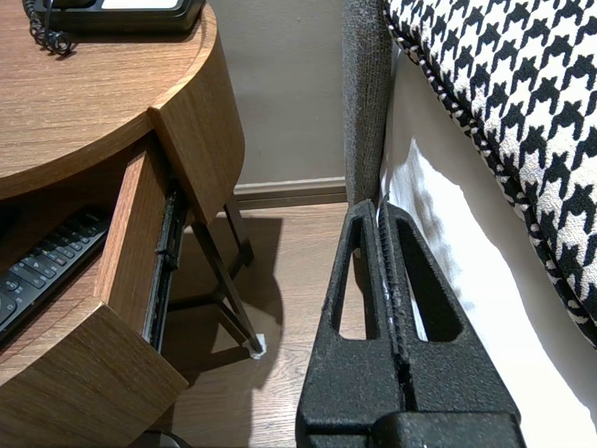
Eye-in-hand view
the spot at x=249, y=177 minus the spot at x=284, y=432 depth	27.2 cm
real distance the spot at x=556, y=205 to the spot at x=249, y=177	84.7 cm
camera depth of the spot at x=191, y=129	39.4 cm
